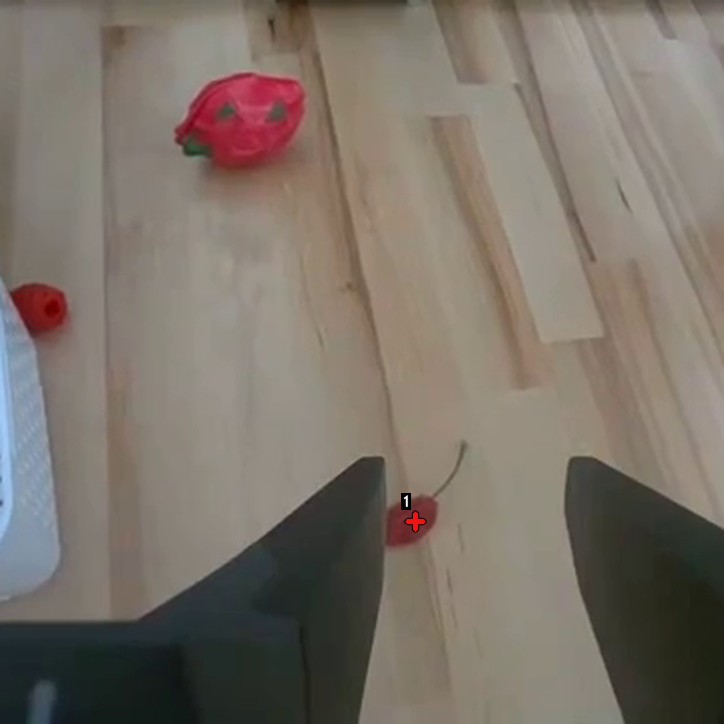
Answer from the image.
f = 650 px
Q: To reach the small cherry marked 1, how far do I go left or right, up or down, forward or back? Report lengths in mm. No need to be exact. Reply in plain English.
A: That's 14 mm left, 124 mm down and 171 mm forward.
